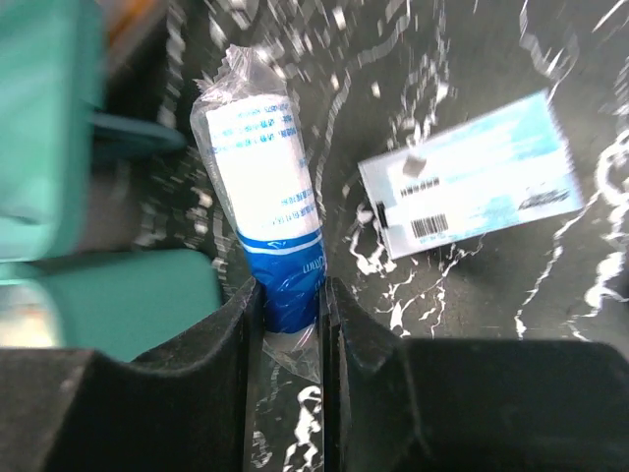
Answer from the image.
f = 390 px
farther object (point (282,222) | point (145,63)) ... Point (145,63).
distance from point (347,271) to point (282,222) ... 13 centimetres.
larger camera distance point (252,261) or point (347,271) ... Point (347,271).
Euclidean distance point (145,63) to point (297,34) ... 13 centimetres.
point (265,32) camera range ... 25 centimetres.
3D distance between point (252,261) and point (396,101) ... 14 centimetres.
camera-to-point (396,101) distance ... 22 centimetres.
camera depth of point (297,34) ... 24 centimetres.
